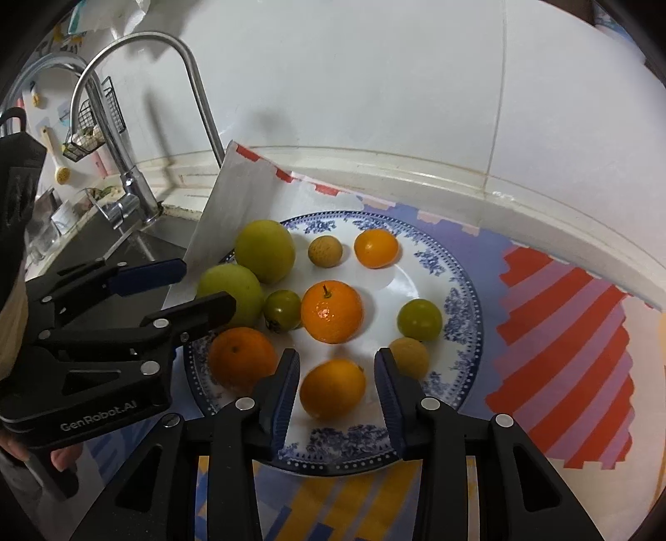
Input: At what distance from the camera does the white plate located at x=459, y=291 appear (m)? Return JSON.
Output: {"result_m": 0.173}
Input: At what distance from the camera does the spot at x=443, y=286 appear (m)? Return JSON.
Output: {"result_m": 0.181}
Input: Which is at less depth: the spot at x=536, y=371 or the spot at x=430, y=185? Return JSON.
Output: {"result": "spot at x=536, y=371"}
